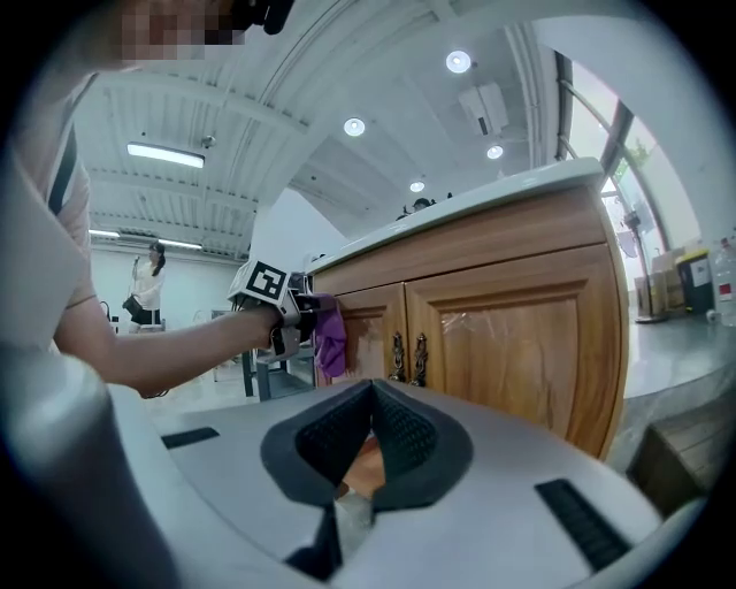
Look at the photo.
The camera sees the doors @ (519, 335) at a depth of 0.166 m.
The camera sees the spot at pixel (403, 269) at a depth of 0.275 m.
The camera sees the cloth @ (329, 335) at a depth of 0.344 m.
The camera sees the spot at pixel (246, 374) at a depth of 1.186 m.
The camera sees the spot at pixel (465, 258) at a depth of 0.211 m.
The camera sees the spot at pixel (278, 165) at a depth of 1.944 m.
